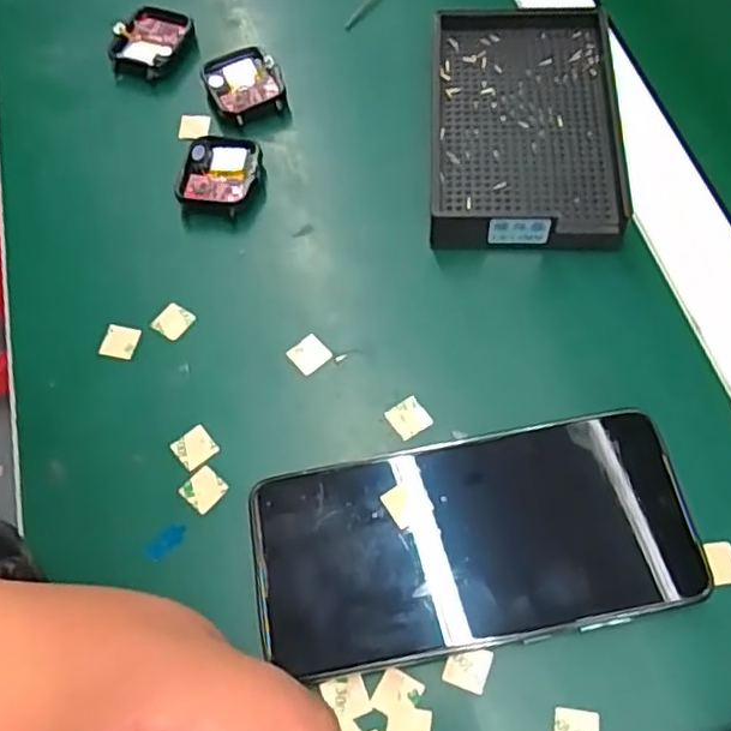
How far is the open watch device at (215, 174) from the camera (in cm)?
36.1
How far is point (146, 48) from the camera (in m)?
0.393
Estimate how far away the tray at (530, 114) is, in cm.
35.9
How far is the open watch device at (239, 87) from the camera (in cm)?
38.5
